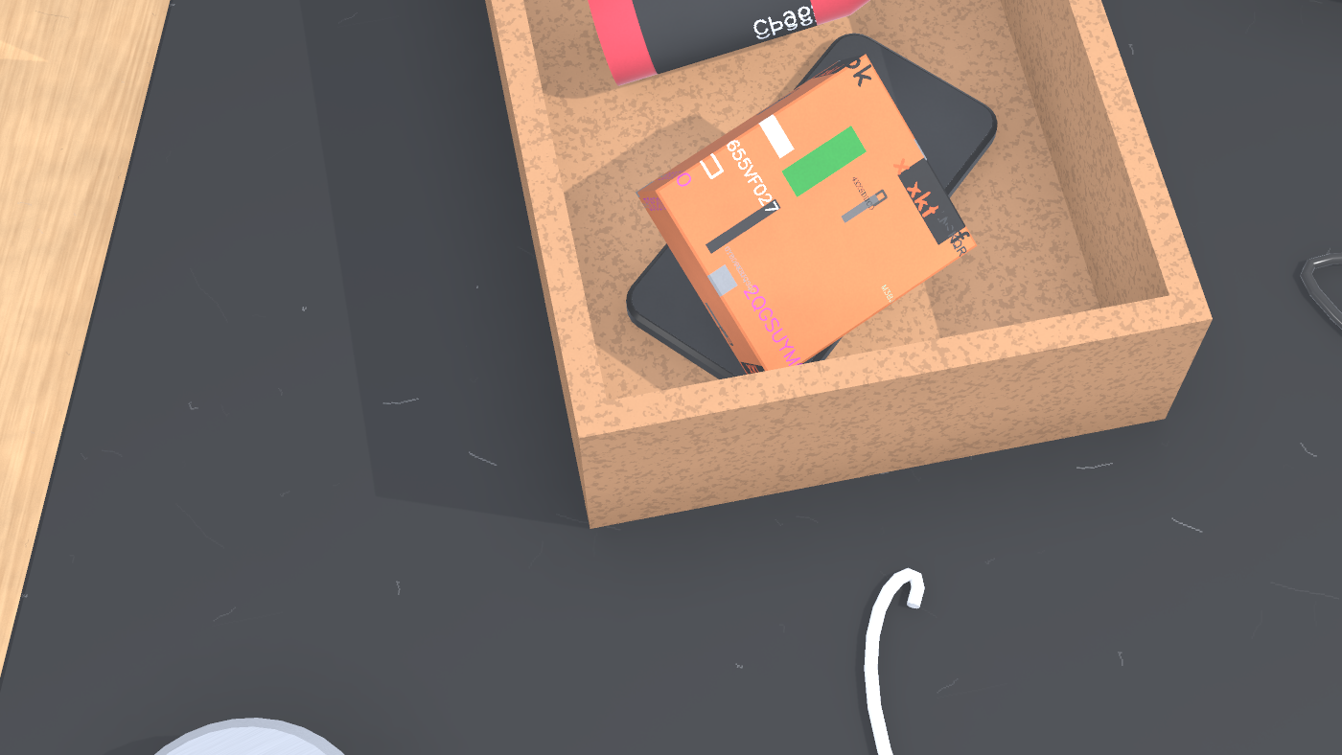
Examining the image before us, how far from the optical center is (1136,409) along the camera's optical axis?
28.35 inches

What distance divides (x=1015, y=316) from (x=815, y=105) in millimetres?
110

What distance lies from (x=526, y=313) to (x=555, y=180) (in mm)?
77

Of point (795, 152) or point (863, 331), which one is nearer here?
point (795, 152)

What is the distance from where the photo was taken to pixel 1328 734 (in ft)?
2.25

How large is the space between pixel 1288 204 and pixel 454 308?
30.0 centimetres

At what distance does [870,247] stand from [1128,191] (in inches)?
3.35

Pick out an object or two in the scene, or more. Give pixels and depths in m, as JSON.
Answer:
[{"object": "box", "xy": [807, 217], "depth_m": 0.701}]

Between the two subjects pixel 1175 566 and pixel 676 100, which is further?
pixel 676 100

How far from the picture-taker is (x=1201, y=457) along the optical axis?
2.384 ft

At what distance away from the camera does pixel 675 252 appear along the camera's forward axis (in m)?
0.71

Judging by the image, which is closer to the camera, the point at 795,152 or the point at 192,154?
the point at 795,152

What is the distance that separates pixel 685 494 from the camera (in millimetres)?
708

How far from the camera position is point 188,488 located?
72.6cm

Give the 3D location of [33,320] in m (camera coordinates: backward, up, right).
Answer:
(-1.693, 0.045, -0.504)

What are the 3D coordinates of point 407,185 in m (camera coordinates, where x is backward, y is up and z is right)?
(-0.776, 0.070, -0.095)

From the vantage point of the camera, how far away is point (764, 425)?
670 mm

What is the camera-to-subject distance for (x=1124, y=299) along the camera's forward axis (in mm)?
717
